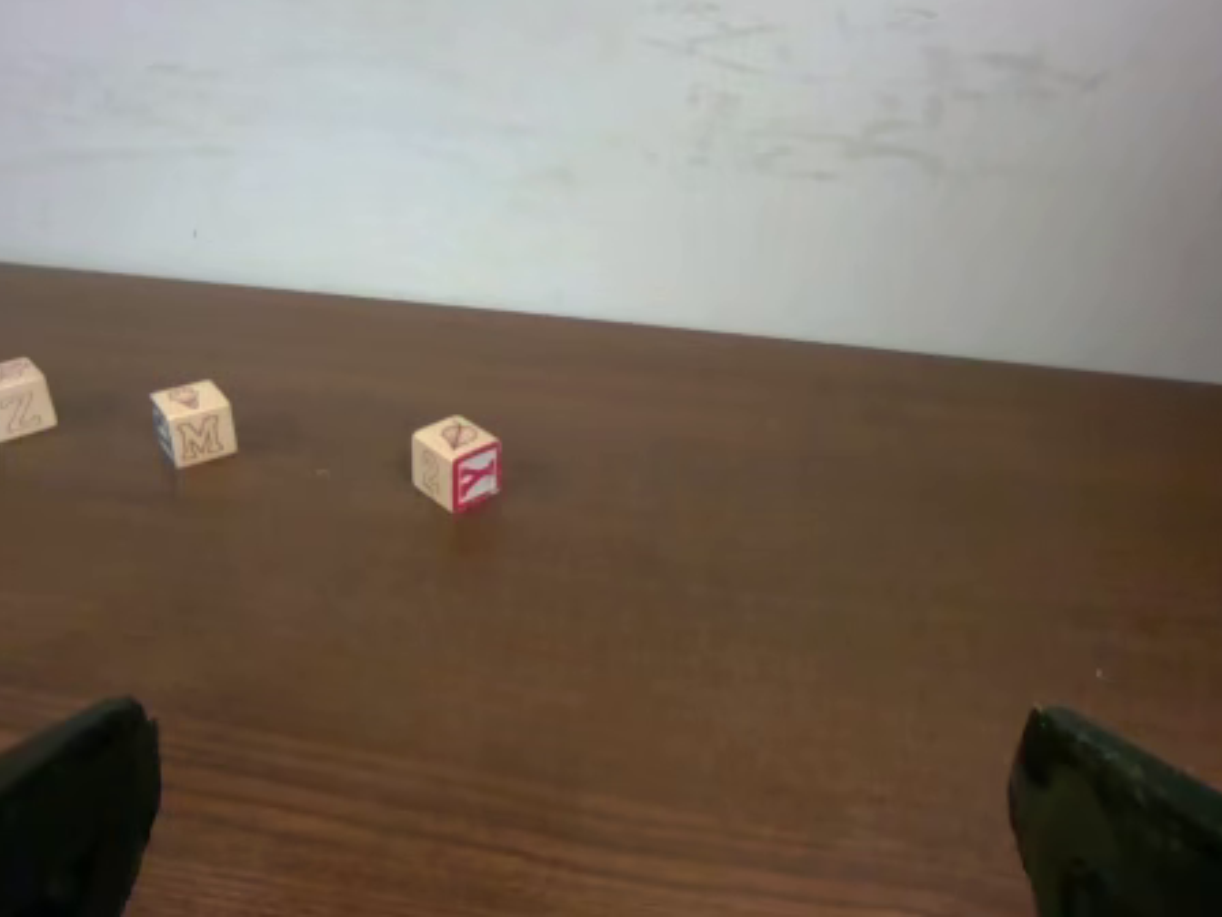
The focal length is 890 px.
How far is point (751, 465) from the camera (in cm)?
47.5
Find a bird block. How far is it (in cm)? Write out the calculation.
Pixel: (459, 451)
Endpoints: (456, 418), (456, 511)
Size in the image = 511 − 418 = 93 px
Real size ≈ 4.4 cm
Distance from the camera = focal length × real size ÷ size in the image = 890 × 4.4 ÷ 93 = 42.1 cm
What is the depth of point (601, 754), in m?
0.304
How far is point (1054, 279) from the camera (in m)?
0.587
